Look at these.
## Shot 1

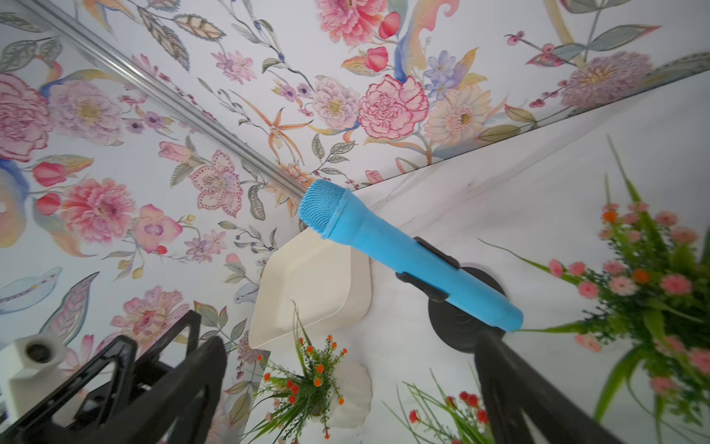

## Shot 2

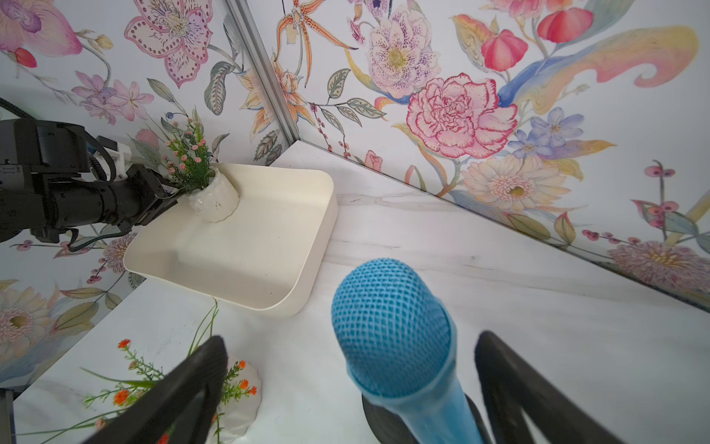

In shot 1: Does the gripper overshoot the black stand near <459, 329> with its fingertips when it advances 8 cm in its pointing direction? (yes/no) no
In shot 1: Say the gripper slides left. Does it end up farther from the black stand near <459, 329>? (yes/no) yes
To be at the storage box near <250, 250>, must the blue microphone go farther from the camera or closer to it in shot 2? farther
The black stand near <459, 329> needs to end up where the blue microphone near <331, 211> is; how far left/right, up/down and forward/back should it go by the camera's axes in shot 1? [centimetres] 17.3 cm to the left, 15.4 cm up and 14.3 cm back
